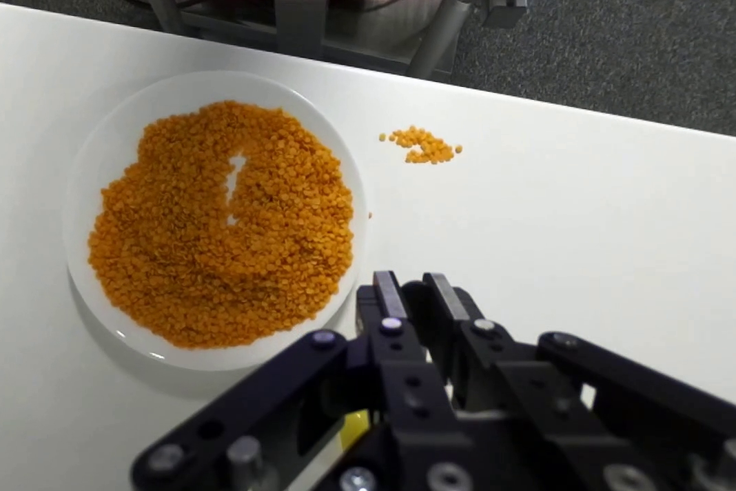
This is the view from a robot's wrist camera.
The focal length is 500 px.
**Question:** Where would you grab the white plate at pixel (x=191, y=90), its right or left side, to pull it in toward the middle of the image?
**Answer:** right

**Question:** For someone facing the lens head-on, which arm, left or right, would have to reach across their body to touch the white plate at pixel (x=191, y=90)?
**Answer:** left

